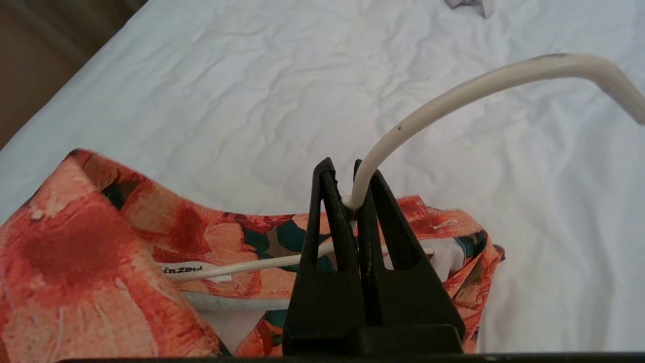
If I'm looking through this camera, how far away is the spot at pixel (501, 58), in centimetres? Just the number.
46.9
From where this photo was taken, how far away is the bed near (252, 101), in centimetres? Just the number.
53.2
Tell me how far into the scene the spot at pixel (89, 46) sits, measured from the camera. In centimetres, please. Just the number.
124.0
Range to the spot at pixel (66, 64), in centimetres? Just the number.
120.8
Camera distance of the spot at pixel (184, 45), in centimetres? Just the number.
61.0
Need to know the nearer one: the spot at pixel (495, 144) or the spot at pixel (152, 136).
spot at pixel (495, 144)
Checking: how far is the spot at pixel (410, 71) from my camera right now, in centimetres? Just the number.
49.6
